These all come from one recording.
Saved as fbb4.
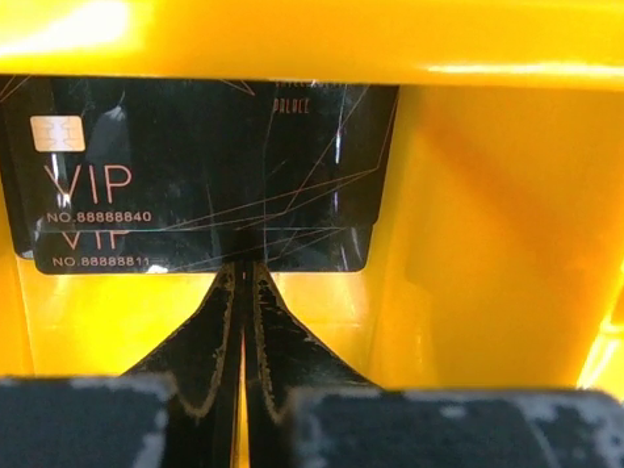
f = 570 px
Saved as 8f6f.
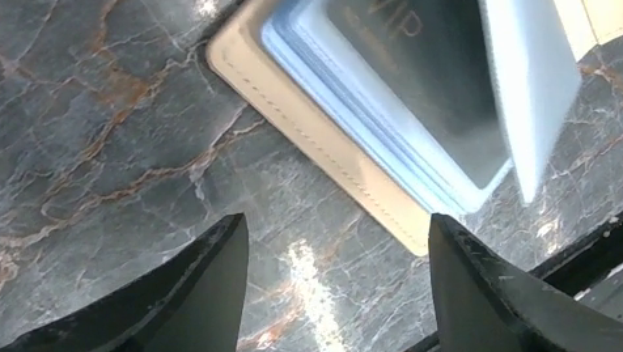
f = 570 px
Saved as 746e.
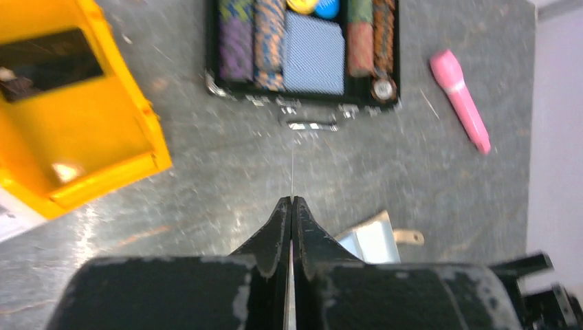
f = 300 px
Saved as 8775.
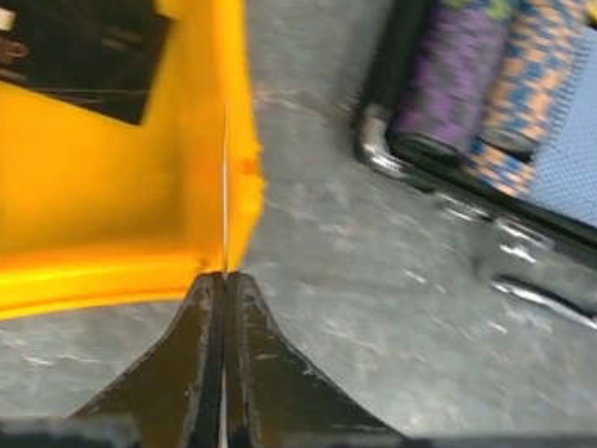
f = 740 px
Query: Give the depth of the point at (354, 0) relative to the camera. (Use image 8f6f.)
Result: The camera is 13.7 centimeters from the point at (354, 0).
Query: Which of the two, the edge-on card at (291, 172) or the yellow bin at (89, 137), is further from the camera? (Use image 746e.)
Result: The more distant is the edge-on card.
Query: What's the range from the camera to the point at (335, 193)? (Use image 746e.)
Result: About 45.7 centimeters.
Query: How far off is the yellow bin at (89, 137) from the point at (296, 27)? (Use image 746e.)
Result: That's roughly 28.1 centimeters.
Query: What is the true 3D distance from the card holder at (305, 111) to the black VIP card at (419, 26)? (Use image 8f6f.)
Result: Looks like 3.8 centimeters.
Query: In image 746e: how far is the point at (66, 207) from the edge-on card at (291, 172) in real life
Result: ~25.7 centimeters
